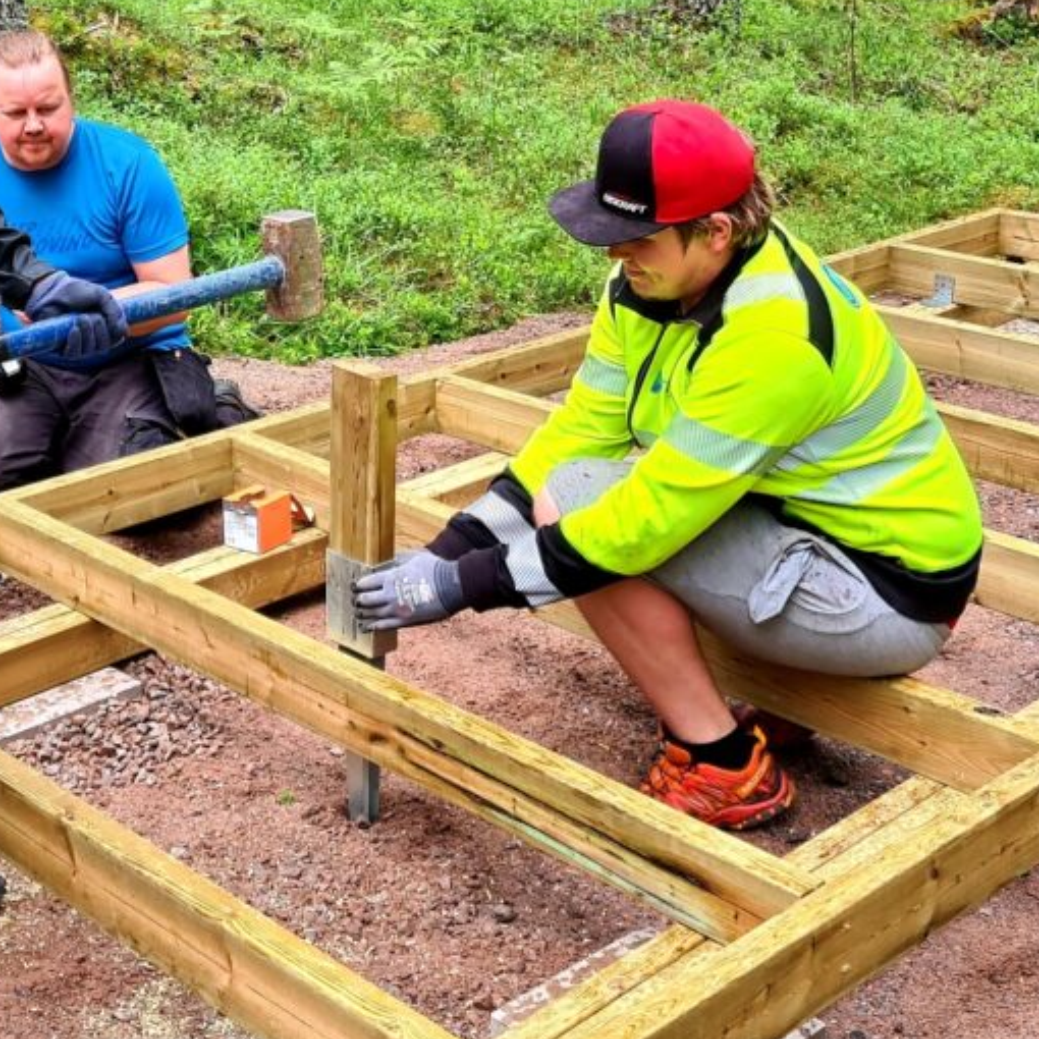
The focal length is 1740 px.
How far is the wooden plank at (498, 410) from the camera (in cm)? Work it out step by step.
Endpoints: (434, 388), (546, 416)
Real size ≈ 33.4 cm
Apparent size = √((546 − 434)² + (416 − 388)²) = 115 px
Depth = focal length × real size / apparent size = 1740 × 33.4 / 115 = 505.4 cm
